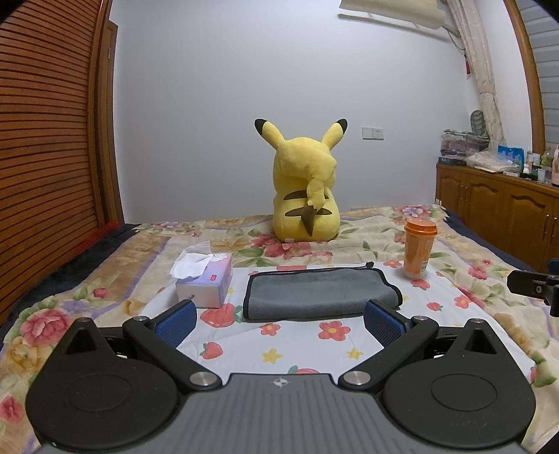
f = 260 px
Query: What's the z-distance of the spot at (361,264) from the camera?
Result: 66.2 cm
Query: Would the wooden cabinet at (502,206) be farther from the viewpoint than the flowered cloth at (304,343)? (yes/no)
Result: yes
Query: Distance to the yellow plush at (306,185) exceeds distance to the tissue box at (205,281) by how much?
Result: 35.7 cm
Query: closer one? the orange cup at (419,249) / the spot at (481,338)
Result: the spot at (481,338)
Query: How far from the camera would you say the flowered bed at (118,265) is?
Result: 65.4 cm
